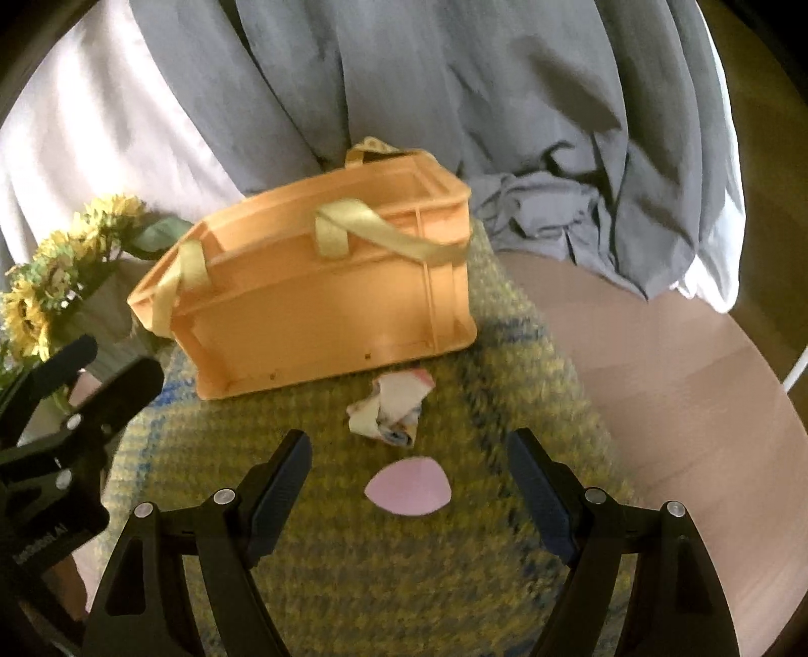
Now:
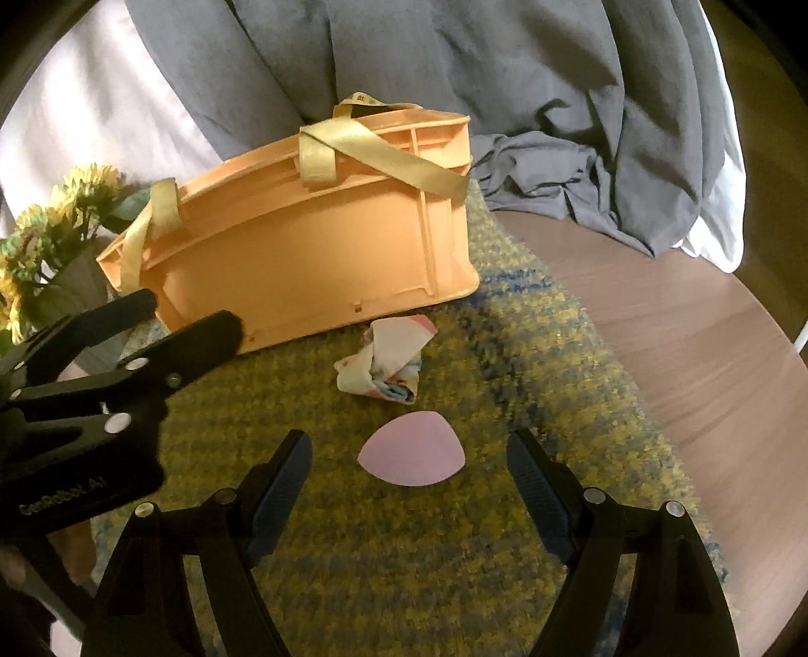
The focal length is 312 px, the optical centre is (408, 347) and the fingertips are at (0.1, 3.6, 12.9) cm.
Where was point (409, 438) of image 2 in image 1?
[407, 477]
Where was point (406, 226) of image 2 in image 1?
[411, 289]
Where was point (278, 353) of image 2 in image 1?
[296, 392]
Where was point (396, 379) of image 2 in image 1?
[398, 425]
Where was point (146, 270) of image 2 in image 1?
[176, 317]
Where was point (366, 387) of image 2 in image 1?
[373, 433]
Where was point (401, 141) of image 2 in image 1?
[407, 216]
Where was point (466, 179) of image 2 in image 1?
[466, 245]
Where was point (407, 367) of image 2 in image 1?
[409, 414]
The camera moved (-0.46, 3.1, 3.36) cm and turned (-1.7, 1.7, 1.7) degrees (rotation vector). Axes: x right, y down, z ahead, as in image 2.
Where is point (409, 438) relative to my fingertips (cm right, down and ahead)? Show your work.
In image 1: (407, 477)
Lens distortion: too large to triangulate
Estimated depth: about 14.2 cm
Right of the camera = (x - centre x) * depth / focal length = (409 - 408) * 14.2 / 312 = 0.0 cm
Down from the camera = (y - centre y) * depth / focal length = (438 - 347) * 14.2 / 312 = 4.1 cm
Offset = (right, down, depth) - fingertips = (0.0, 4.1, 14.2) - (0.1, 3.6, 12.9) = (-0.1, 0.5, 1.3) cm
Between the fingers? maybe
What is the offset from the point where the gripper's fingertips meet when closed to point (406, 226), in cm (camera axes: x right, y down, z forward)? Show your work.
In image 1: (411, 289)
Lens distortion: too large to triangulate
Estimated depth: about 20.3 cm
Right of the camera: about -0.1 cm
Down from the camera: about -8.3 cm
Offset = (right, down, depth) - fingertips = (-0.1, -8.3, 20.3) - (0.1, 3.6, 12.9) = (-0.2, -11.9, 7.4) cm
Between the fingers? no
